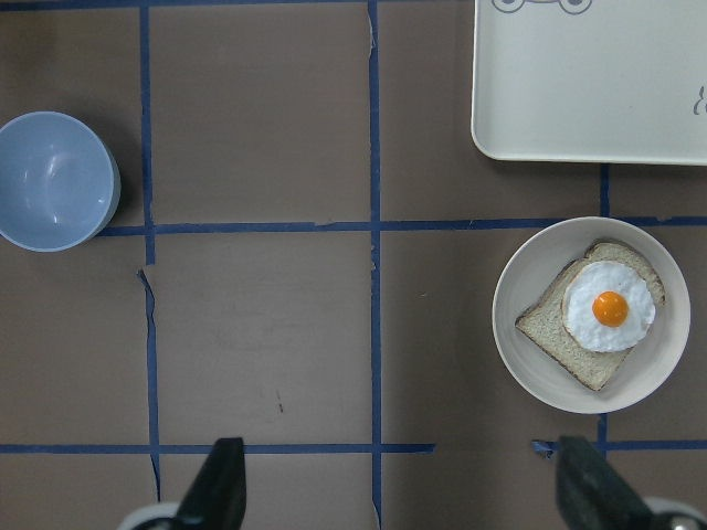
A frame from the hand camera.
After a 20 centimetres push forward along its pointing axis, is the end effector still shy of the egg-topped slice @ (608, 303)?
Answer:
Yes
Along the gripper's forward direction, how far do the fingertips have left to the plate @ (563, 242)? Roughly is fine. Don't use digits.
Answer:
Thirty-seven centimetres
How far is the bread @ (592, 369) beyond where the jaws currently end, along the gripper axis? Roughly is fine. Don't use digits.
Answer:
Thirty-five centimetres
